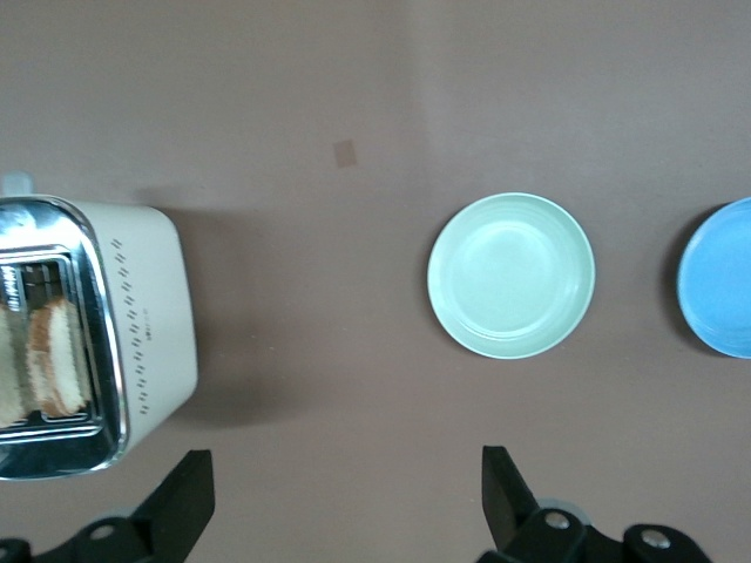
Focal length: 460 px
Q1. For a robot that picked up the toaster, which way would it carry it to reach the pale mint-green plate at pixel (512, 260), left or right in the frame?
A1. Right

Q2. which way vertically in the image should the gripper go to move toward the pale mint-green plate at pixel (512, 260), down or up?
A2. Up

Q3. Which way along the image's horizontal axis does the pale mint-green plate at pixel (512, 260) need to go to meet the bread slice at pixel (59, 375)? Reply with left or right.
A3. Left

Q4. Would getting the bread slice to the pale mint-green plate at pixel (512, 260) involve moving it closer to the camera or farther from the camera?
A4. Farther

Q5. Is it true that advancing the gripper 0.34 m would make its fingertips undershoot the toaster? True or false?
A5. False

